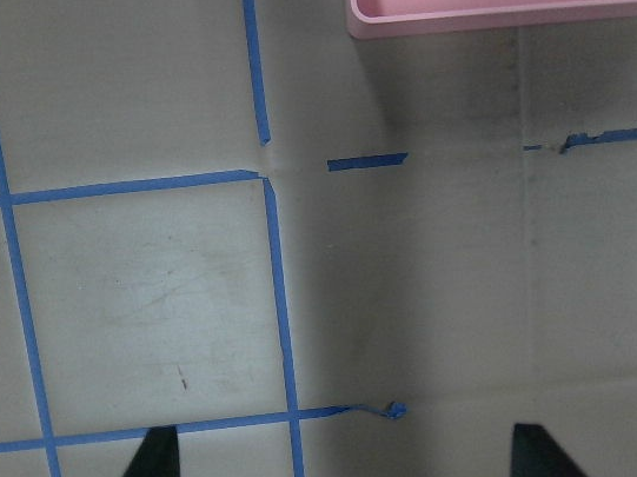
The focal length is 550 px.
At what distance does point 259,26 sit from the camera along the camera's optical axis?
1.572 feet

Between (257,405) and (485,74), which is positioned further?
(257,405)

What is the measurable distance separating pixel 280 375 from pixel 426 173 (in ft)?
0.779

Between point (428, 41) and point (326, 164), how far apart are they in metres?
0.141

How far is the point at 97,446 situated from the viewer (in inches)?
20.99

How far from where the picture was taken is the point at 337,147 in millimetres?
499

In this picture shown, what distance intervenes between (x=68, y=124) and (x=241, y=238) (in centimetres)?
18.5

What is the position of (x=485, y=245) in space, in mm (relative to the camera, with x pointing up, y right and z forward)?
(-7, 158, 522)

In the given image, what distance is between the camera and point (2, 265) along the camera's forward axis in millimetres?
500

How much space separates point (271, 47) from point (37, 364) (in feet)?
1.213

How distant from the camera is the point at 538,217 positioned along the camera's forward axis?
52.0cm

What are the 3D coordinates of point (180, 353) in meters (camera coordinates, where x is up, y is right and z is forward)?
(-0.111, -0.132, 0.522)

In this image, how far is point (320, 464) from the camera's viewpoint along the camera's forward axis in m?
0.548

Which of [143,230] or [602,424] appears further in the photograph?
[602,424]

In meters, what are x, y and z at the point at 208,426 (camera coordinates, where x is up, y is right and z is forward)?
(-0.185, -0.108, 0.536)

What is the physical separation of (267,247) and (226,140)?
0.346 feet

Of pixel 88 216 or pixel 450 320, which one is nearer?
pixel 88 216

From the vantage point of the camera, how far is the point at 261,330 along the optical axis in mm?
523

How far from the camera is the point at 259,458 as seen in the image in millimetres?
544

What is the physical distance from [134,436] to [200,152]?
0.936ft

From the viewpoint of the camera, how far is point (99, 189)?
0.494 meters
